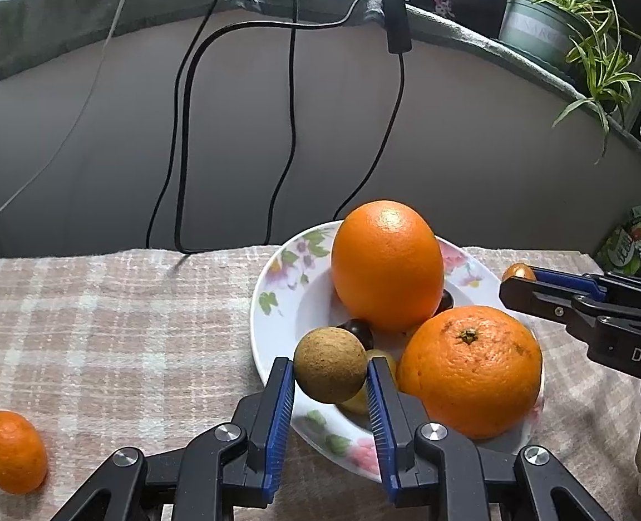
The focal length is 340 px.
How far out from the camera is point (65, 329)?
0.514ft

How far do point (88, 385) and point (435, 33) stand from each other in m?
0.393

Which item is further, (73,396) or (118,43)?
(118,43)

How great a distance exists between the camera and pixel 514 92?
331 mm

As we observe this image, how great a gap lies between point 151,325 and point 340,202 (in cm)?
27.2

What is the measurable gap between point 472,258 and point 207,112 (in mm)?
264

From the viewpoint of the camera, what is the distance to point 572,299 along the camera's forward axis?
13.4cm

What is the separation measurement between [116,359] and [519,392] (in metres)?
0.199

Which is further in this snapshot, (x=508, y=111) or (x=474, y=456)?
(x=508, y=111)

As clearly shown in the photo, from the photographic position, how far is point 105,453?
0.391 ft

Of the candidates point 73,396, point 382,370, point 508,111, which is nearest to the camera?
point 382,370

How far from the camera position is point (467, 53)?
292 mm

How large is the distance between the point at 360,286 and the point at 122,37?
28.8cm

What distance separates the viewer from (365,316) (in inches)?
7.03

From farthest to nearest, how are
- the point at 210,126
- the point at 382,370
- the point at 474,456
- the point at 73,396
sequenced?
1. the point at 210,126
2. the point at 73,396
3. the point at 382,370
4. the point at 474,456

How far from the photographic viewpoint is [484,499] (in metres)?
0.050

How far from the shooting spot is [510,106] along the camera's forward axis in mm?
344

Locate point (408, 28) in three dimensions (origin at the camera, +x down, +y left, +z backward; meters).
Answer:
(-0.208, -0.075, -0.247)

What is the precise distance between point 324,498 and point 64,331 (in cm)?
16.8

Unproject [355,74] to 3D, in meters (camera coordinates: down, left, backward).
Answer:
(-0.180, -0.032, -0.296)

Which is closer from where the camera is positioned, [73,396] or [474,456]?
[474,456]

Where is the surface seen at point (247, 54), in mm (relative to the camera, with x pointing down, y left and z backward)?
(-184, 65, -261)

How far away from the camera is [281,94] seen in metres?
0.297
